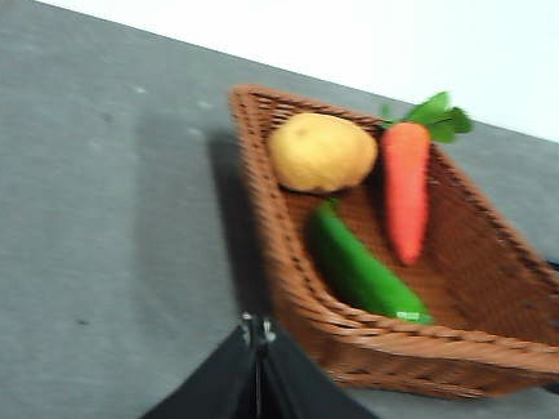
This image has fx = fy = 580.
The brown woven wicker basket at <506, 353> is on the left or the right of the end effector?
Easy: right.
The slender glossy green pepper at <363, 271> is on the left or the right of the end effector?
Easy: right.
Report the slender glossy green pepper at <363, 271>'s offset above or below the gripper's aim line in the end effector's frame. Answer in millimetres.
Go 79 millimetres down.
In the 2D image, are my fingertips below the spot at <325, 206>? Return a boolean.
True.
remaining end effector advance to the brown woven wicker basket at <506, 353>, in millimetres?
126 millimetres along the approach axis.
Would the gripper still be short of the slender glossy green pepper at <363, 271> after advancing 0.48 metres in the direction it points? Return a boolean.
False
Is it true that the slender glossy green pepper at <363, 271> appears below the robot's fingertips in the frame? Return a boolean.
False.
